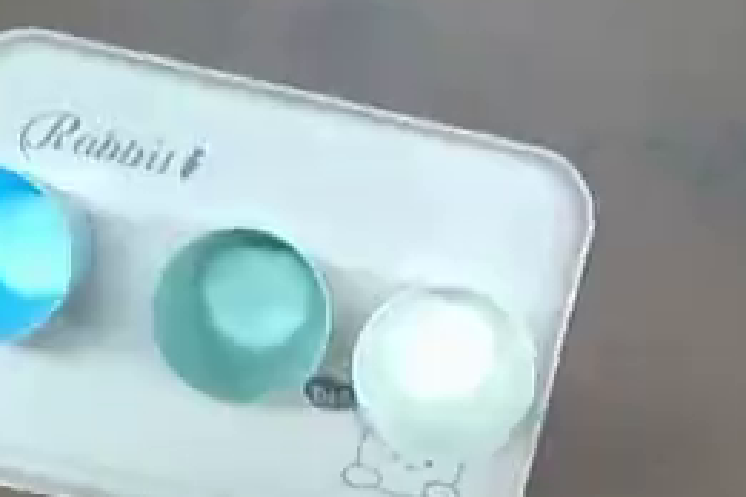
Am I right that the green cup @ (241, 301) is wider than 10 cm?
Nope.
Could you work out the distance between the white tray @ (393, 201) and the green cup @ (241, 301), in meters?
0.087 m.
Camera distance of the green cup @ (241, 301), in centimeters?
52.8 cm.
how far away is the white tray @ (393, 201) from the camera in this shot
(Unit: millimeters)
535 mm.
